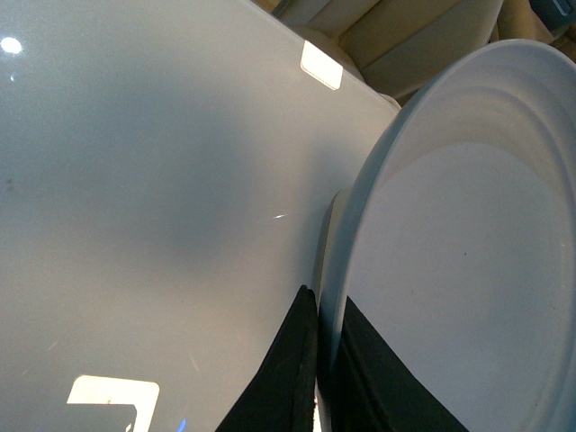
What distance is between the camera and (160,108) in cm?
39.7

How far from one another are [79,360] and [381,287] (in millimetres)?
300

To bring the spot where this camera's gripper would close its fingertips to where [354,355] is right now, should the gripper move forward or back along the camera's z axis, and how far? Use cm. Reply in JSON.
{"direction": "back", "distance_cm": 2.9}

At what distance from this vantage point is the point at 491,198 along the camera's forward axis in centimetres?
15.5

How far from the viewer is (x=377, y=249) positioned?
0.393ft

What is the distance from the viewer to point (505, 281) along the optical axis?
162 mm

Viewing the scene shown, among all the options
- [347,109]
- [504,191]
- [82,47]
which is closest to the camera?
[504,191]

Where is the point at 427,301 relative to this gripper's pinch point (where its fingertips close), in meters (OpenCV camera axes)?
(0.044, 0.009, 0.033)

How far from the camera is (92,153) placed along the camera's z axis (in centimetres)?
34.7

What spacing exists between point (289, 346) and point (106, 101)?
375mm

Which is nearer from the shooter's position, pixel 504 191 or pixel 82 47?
pixel 504 191

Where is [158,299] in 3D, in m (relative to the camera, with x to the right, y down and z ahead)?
(-0.128, 0.079, 0.358)

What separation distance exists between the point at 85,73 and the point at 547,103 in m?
0.388

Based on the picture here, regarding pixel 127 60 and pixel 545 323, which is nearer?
pixel 545 323

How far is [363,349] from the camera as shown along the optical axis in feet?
0.243

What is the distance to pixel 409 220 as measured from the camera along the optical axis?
12.8cm

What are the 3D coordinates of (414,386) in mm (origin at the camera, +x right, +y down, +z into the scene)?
(24, 31, 66)

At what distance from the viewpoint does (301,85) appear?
531mm

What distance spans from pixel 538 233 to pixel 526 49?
0.296 ft

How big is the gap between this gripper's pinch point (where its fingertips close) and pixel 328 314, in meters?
0.017

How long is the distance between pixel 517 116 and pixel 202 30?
0.410m

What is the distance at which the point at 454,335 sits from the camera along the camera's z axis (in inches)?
5.66

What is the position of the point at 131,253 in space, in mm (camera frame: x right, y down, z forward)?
(-152, 33, 351)

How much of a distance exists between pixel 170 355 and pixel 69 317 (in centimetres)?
9.9

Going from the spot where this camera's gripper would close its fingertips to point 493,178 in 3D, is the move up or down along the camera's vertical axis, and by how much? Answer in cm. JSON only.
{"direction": "up", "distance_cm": 3.9}

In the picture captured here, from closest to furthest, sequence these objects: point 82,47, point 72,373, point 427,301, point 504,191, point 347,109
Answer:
1. point 427,301
2. point 504,191
3. point 72,373
4. point 82,47
5. point 347,109

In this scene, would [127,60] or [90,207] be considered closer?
[90,207]
